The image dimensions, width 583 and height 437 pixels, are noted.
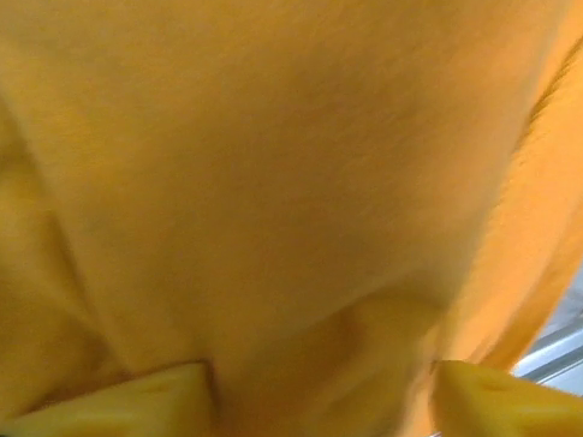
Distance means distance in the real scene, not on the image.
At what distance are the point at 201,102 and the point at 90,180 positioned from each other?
0.021 meters

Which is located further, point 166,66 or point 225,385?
point 225,385

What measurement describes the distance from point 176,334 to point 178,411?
0.016 metres

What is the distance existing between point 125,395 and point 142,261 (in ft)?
0.071

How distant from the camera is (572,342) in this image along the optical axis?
17.1cm

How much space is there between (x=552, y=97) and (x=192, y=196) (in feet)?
0.252

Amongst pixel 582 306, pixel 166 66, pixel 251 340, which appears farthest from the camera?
pixel 582 306

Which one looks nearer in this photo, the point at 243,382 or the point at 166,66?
the point at 166,66

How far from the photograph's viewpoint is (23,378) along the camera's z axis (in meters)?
0.085

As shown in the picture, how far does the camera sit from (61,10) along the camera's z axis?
0.066 m

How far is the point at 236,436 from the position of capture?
0.095m

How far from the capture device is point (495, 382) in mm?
78

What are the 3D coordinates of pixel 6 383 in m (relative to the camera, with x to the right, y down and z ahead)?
(-0.050, 0.029, 0.085)

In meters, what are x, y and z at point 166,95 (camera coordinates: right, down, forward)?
(-0.018, -0.018, 0.069)

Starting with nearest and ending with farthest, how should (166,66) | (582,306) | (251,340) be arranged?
(166,66)
(251,340)
(582,306)

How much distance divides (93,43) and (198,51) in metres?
0.015

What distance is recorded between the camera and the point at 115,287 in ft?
0.262

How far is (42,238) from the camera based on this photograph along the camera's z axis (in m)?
0.078

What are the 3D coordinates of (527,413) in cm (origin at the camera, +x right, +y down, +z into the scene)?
(3.5, 2.9, 6.8)

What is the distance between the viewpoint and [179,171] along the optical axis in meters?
0.073

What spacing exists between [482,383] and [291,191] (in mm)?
45

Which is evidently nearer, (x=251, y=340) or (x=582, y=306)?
(x=251, y=340)

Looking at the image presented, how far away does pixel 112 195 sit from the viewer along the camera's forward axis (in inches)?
2.91
